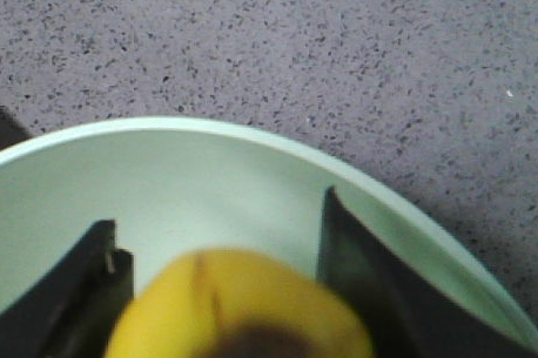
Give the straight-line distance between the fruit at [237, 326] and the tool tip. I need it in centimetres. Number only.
4.0
